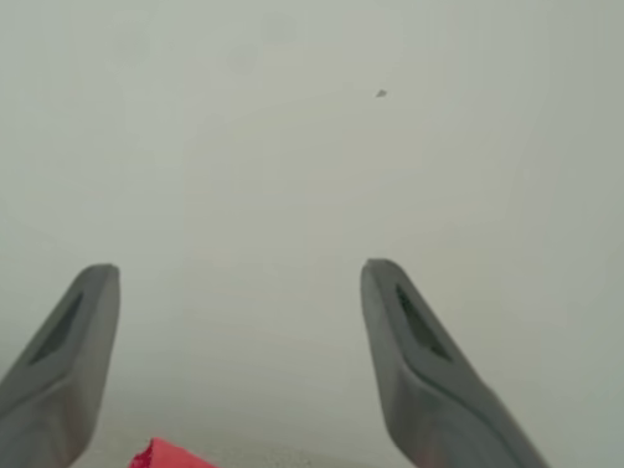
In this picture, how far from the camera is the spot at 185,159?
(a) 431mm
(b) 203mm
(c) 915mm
(a) 431mm
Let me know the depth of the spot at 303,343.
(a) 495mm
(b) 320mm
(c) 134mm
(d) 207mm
(a) 495mm
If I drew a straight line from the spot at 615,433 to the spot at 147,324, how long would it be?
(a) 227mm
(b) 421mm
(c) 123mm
(b) 421mm
